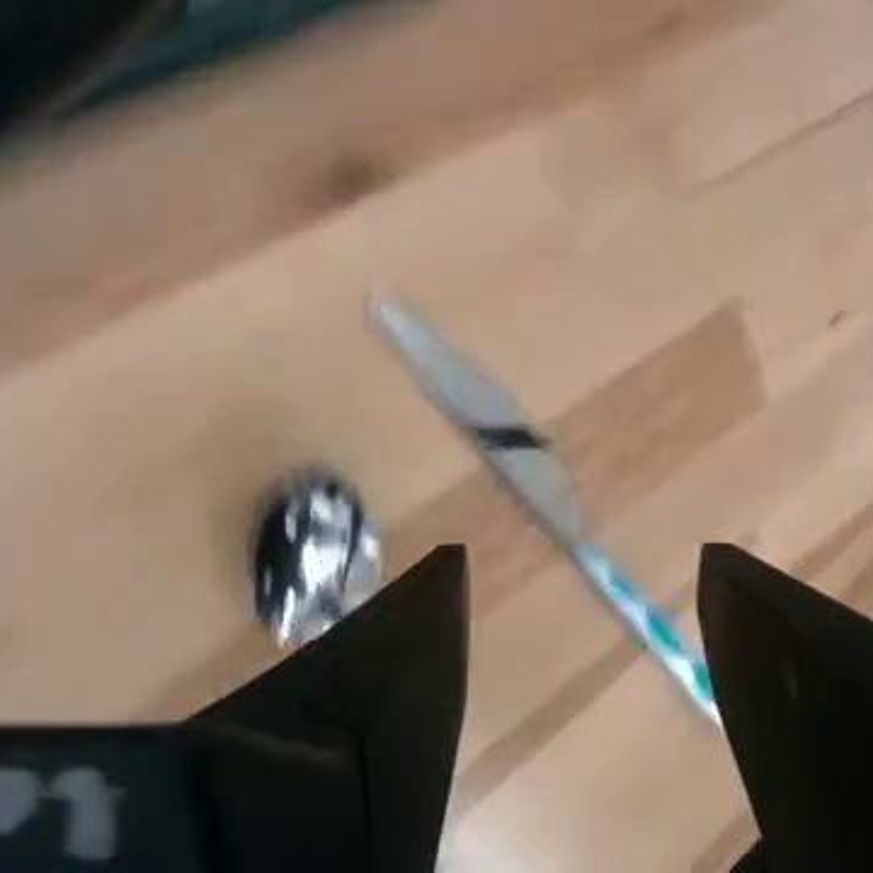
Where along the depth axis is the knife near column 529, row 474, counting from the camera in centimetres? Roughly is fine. 27
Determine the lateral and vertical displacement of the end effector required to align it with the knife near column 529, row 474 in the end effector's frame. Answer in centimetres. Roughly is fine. left by 1, down by 5
